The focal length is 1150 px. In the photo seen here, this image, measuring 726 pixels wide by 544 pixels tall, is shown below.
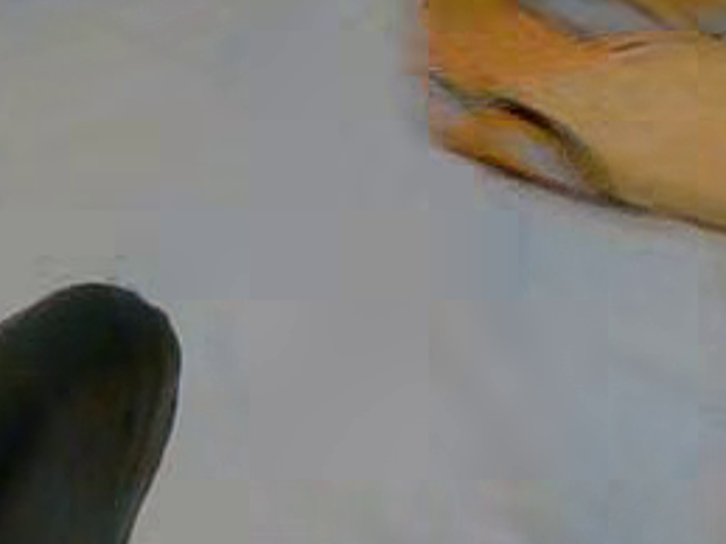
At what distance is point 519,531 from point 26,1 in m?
0.480

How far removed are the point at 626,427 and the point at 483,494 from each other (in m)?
0.049

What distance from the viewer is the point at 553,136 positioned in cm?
46.0

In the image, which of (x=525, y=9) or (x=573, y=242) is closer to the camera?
(x=573, y=242)

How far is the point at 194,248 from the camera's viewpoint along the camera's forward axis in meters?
0.423

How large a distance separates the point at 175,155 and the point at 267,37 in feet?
0.454

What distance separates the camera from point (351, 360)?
36.3 cm

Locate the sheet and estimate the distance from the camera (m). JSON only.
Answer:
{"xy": [96, 147], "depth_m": 0.498}

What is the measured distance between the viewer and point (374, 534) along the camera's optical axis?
307mm

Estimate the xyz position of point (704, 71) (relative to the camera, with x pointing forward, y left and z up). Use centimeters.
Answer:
(46.5, -14.2, 8.3)

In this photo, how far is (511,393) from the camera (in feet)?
1.134

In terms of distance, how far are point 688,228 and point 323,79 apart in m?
0.213

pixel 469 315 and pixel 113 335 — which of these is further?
pixel 469 315

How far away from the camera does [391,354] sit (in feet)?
1.198

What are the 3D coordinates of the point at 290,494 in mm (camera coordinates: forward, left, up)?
(319, 19, -61)

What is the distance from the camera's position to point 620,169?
435mm

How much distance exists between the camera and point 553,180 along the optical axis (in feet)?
1.473

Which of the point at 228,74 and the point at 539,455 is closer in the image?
the point at 539,455
